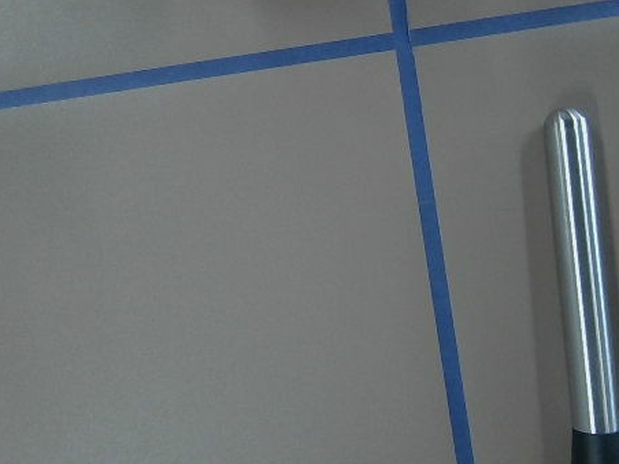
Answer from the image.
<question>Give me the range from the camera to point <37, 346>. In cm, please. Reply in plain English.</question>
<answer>From where the picture was taken, point <37, 346> is about 38.0 centimetres away.</answer>
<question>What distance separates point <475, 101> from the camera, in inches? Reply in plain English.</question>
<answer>Seen from the camera, point <475, 101> lies at a depth of 13.8 inches.</answer>
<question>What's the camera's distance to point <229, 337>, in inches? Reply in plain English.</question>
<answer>From the lens, point <229, 337> is about 14.5 inches away.</answer>
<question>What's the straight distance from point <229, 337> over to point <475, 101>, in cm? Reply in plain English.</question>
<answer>A string stretched from point <229, 337> to point <475, 101> would measure 19.3 centimetres.</answer>
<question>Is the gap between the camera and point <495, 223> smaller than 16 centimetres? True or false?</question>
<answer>false</answer>
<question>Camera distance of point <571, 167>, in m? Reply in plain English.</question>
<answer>Point <571, 167> has a depth from the camera of 0.331 metres.</answer>
